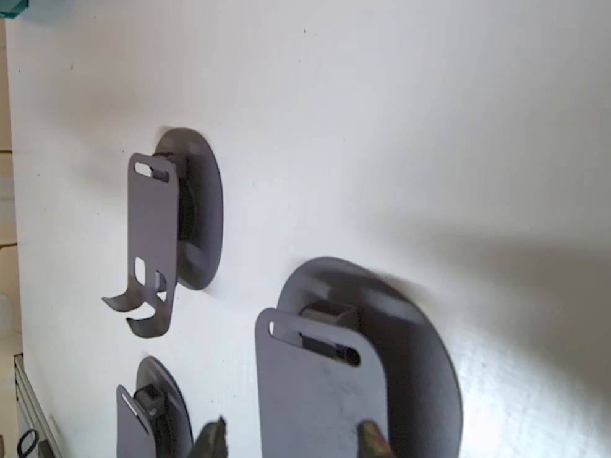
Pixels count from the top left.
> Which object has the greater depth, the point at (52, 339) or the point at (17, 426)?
The point at (17, 426)
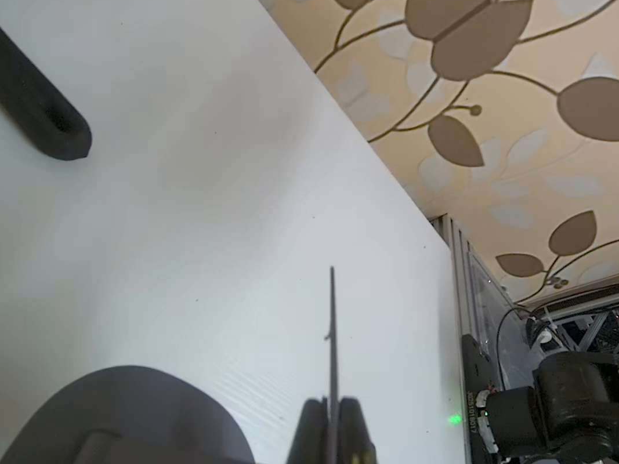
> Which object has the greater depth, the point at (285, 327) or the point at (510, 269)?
The point at (510, 269)
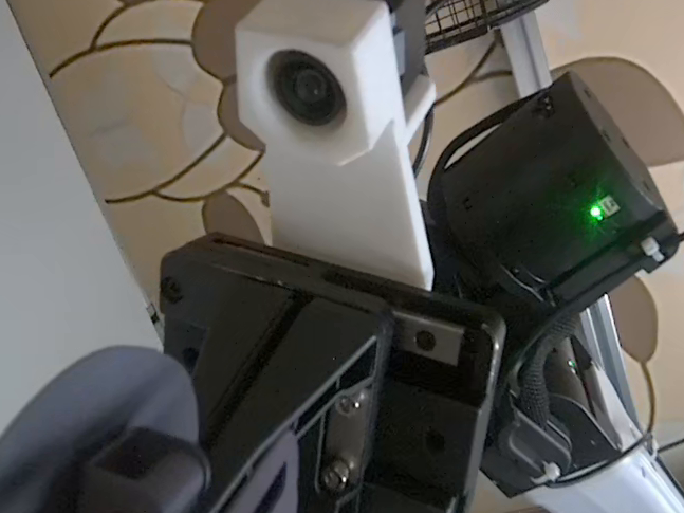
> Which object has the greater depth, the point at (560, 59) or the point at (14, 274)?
The point at (560, 59)
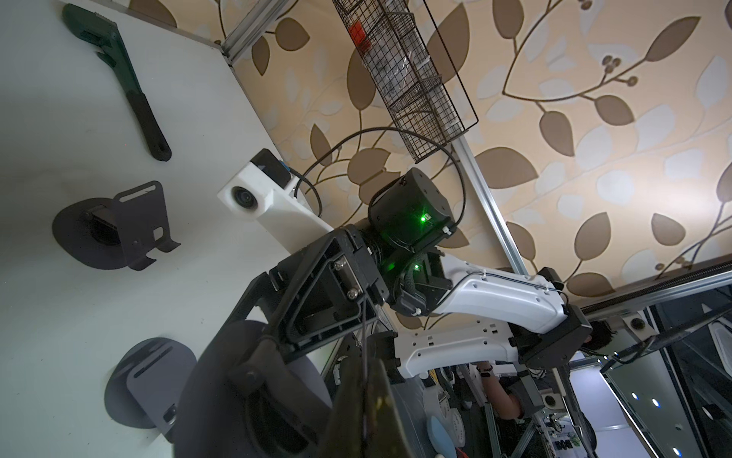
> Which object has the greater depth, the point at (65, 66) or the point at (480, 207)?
The point at (480, 207)
